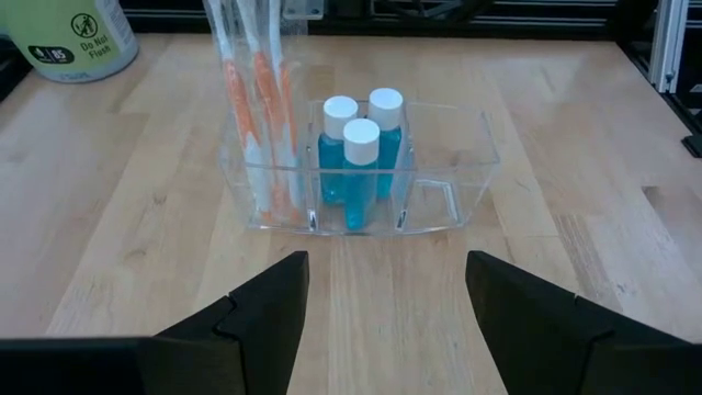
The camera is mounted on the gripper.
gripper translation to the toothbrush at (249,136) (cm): left: 8.5 / up: 1.3 / forward: 15.5
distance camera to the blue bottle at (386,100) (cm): 23.6
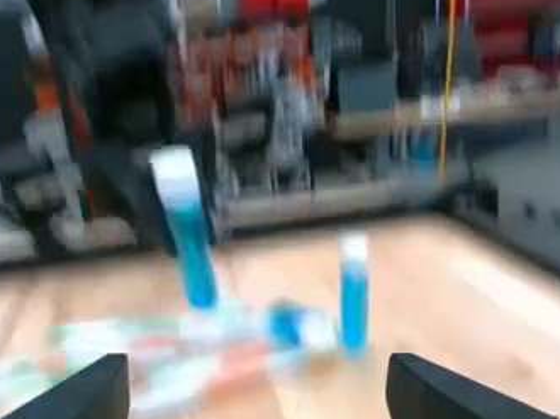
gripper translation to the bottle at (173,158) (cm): left: 2.7 / up: 1.4 / forward: 20.1
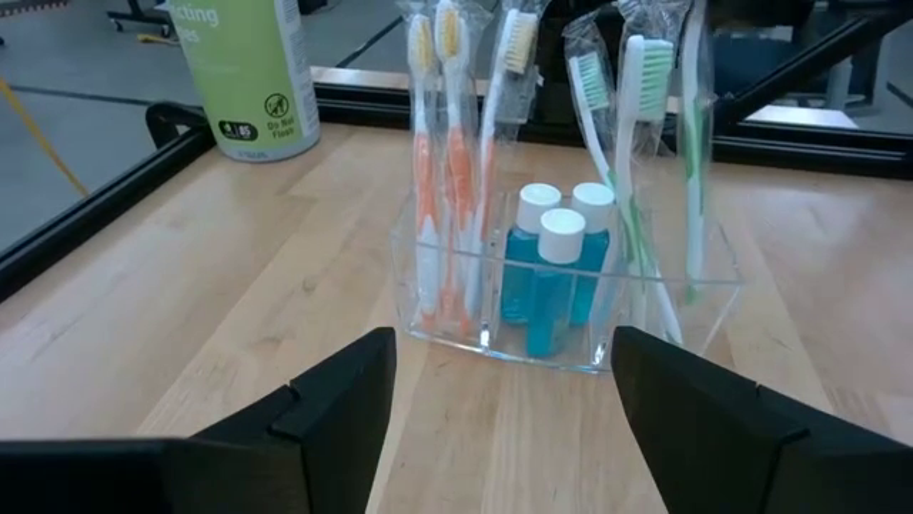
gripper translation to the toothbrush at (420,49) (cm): left: 3.3 / up: 7.9 / forward: 18.1
